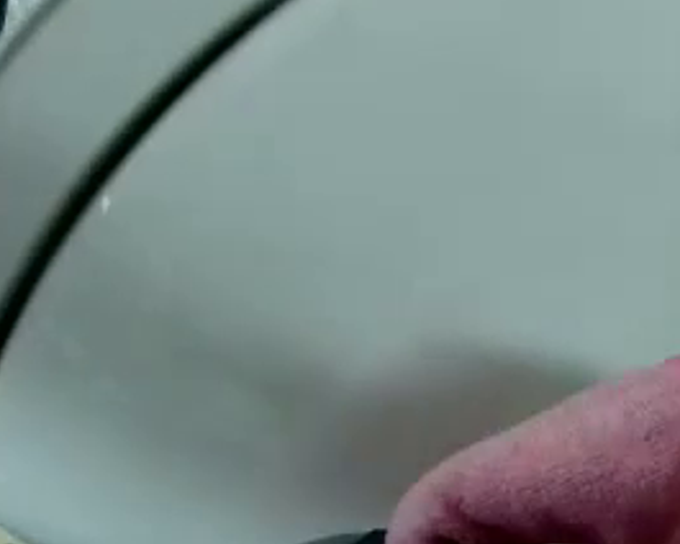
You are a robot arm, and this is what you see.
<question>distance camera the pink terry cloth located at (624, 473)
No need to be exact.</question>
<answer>6cm</answer>
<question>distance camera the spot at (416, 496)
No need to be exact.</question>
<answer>8cm</answer>
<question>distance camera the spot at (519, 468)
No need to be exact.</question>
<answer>7cm</answer>
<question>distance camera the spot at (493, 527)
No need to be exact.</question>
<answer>7cm</answer>
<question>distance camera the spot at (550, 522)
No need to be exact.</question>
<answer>6cm</answer>
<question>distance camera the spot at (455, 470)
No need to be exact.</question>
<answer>8cm</answer>
